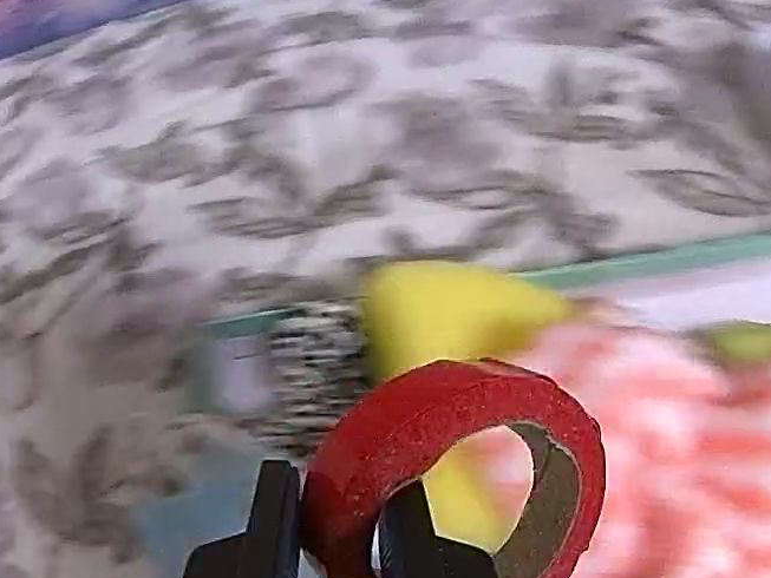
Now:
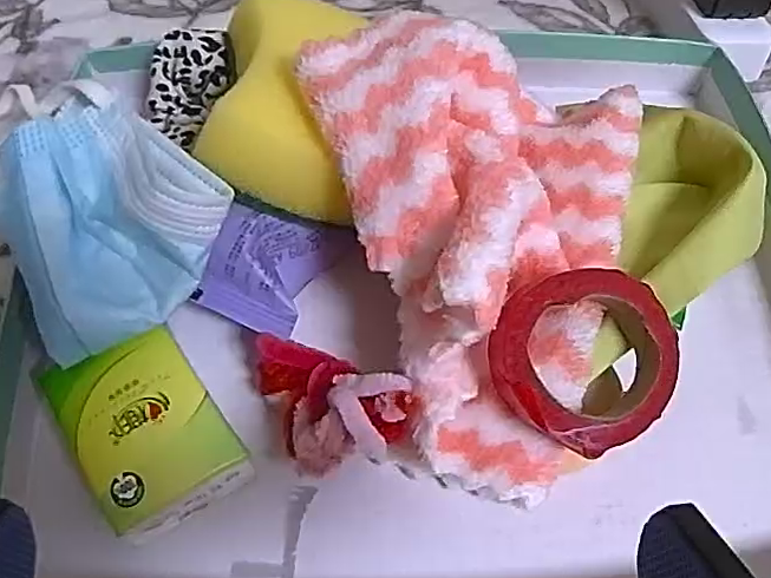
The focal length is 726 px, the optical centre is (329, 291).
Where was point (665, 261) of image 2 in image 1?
out of view
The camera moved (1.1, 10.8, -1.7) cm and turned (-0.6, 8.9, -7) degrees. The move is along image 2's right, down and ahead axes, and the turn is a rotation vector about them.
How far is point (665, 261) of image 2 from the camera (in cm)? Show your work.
Same point in image 1: out of view, so can't triangulate
Depth ≈ 21.2 cm
